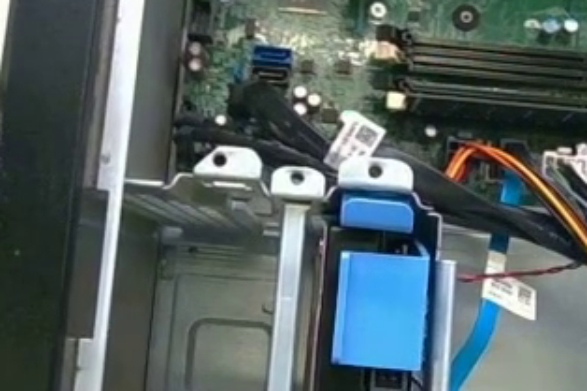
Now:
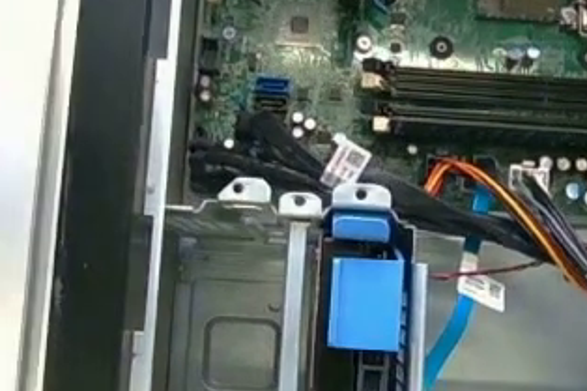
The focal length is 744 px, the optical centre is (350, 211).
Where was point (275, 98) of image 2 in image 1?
[275, 69]
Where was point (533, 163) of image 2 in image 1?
[570, 150]
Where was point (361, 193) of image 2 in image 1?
[376, 170]
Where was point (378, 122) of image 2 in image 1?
[393, 99]
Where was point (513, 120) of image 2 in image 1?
[546, 101]
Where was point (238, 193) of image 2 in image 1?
[219, 166]
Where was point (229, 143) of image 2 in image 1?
[220, 119]
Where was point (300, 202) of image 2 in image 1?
[297, 180]
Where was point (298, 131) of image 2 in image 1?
[300, 108]
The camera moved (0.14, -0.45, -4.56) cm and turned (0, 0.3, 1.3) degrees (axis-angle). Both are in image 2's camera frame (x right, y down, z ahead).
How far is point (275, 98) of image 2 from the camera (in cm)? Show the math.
Match in image 1: (275, 69)
Lens distortion: small
Without the rotation = (275, 69) rotated by (0, -0.3, -1.3) degrees = (268, 71)
Parallax in y = 71 - 98 = -27 px
Pixels from centre = 71 - 211 = -140 px
Depth = (focal length · move down - pixels from centre · move ahead) / parallax = (744 · (-0.45) - (-140) · (-4.56)) / (-27) = (-334.8 - 638.4) / (-27) = -973.2 / (-27) = 36.0 cm
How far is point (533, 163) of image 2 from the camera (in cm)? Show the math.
Match in image 1: (570, 150)
Lens distortion: small
Without the rotation = (570, 150) rotated by (0, -0.3, -1.3) degrees = (564, 145)
Parallax in x = 564 - 533 = 31 px
Pixels from centre = 564 - 350 = 214 px
Depth = (focal length · move right - pixels from centre · move ahead) / parallax = (744 · 0.14 - 214 · (-4.56)) / 31 = (104.16 - (-975.84)) / 31 = 1080 / 31 = 34.8 cm
